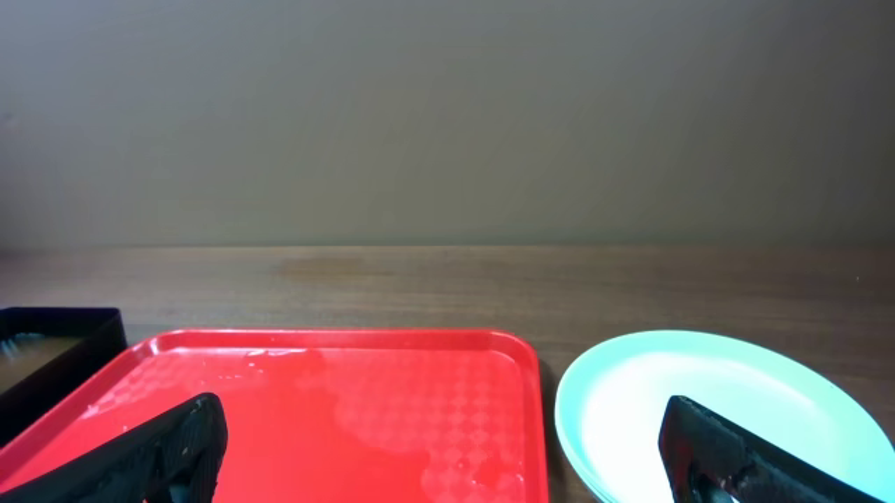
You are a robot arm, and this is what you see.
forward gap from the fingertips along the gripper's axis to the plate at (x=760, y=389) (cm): 19.2
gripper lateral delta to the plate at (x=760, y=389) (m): right by 0.235
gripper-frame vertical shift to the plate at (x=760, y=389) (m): down by 0.163
